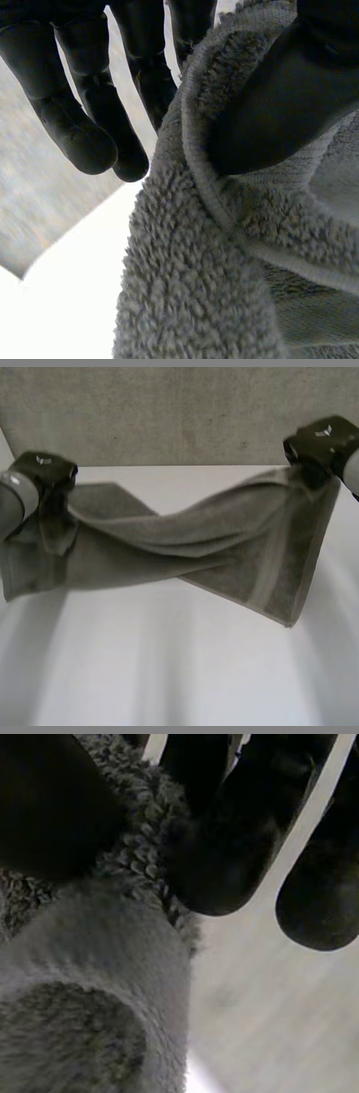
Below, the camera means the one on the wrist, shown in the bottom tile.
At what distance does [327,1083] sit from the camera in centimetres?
58.6

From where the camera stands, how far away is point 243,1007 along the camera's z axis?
621 millimetres

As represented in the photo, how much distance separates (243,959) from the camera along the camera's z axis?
2.033 feet

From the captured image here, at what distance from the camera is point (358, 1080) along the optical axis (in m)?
0.574

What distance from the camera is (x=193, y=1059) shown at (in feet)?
2.098

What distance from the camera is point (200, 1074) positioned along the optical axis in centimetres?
62.2

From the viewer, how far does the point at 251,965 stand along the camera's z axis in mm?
616
